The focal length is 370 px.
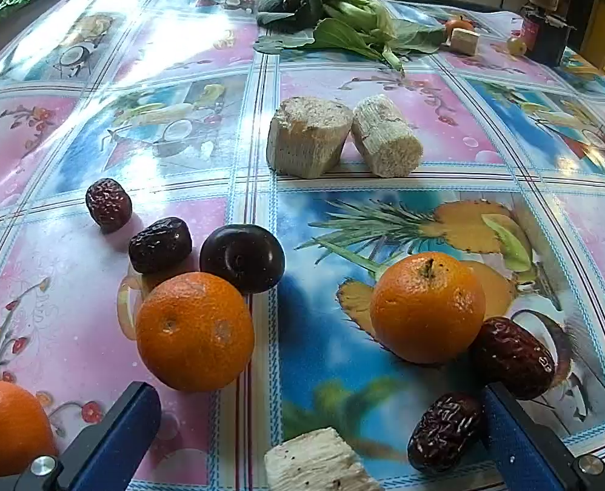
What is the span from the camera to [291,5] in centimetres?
34.0

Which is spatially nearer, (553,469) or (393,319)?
(553,469)

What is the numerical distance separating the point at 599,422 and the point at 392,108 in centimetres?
16.6

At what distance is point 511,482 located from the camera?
0.074 meters

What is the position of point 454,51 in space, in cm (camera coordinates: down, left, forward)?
(-20.1, -15.0, 32.0)

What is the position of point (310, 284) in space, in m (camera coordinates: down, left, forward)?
(0.015, -0.003, 0.140)

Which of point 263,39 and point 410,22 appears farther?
point 410,22

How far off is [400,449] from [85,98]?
331 mm

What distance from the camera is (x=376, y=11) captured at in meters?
0.290

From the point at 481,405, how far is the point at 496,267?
0.069 metres

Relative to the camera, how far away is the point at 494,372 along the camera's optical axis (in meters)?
0.102

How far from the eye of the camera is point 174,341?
0.094 metres

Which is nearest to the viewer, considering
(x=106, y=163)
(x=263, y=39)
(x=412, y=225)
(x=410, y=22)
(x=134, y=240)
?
(x=134, y=240)

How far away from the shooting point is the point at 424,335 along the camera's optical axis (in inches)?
3.99

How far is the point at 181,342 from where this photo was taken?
9.4 centimetres

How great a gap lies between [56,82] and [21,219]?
0.167 m

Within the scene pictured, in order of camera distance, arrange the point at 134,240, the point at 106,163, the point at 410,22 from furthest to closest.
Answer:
the point at 410,22 → the point at 106,163 → the point at 134,240

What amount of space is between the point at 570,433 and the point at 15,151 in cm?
37.4

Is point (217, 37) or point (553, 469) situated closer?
point (553, 469)

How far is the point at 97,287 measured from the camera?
14.2cm

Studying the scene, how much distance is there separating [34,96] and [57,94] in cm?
2.5

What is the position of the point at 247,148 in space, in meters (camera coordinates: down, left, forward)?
(-0.054, 0.030, 0.199)

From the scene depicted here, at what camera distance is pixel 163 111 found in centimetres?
23.6
